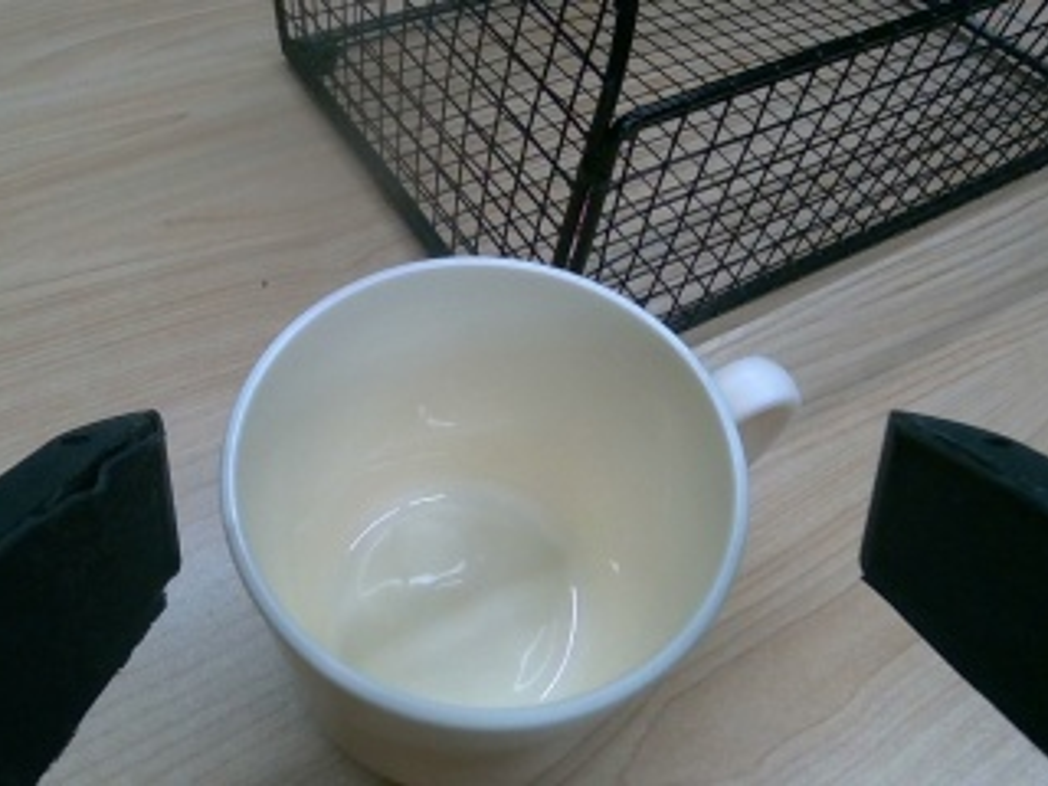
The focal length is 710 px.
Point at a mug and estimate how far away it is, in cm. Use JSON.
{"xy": [489, 450], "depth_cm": 17.3}
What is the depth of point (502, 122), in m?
0.30
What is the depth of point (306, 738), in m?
0.17
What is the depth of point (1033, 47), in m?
0.36
